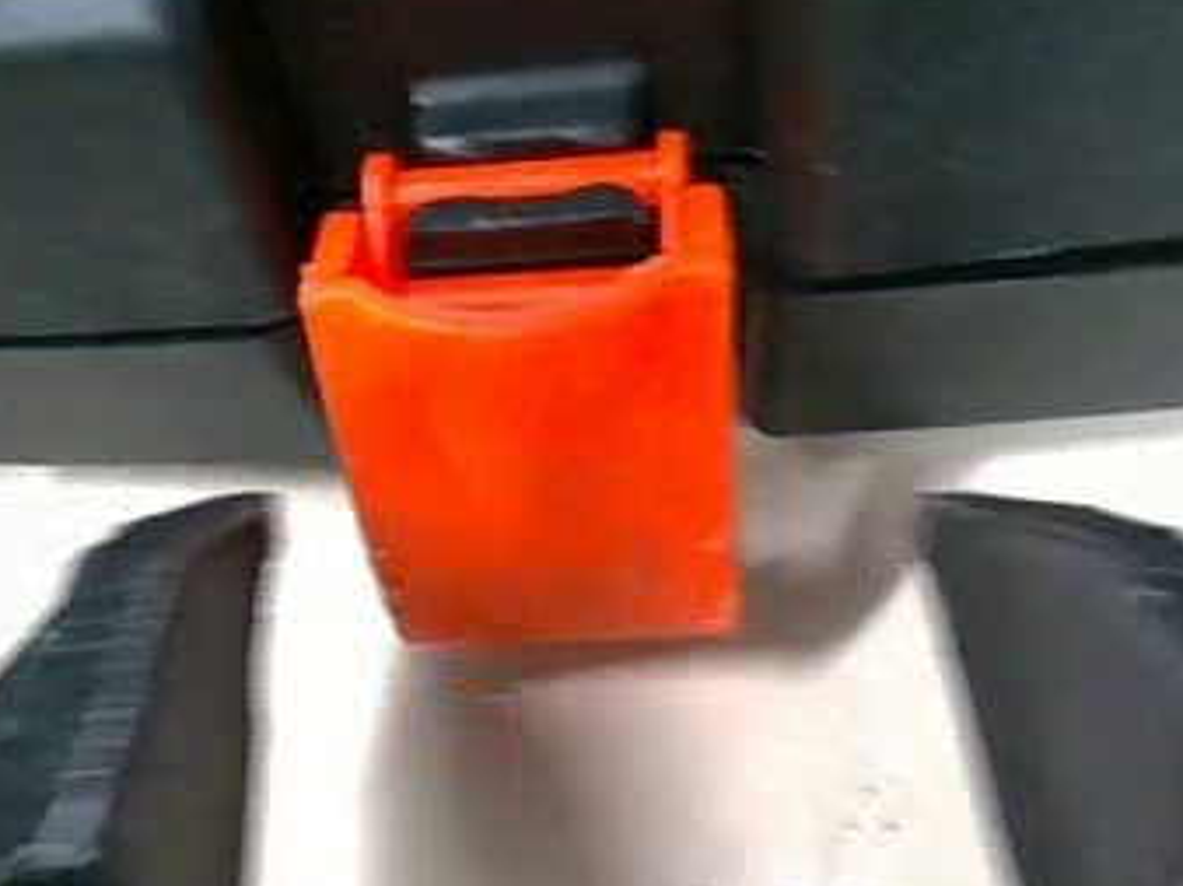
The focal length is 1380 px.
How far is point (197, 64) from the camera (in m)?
0.084
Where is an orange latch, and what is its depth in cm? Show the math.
Position in the image: (516, 320)
Opposite edges: (328, 404), (733, 381)
Size in the image = sqrt((733 - 328)^2 + (404 - 381)^2) = 406 px
Real size ≈ 2.7 cm
Depth = focal length * real size / size in the image = 1380 * 2.7 / 406 = 9.2 cm
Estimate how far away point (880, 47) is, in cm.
8.1
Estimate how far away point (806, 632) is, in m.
0.121
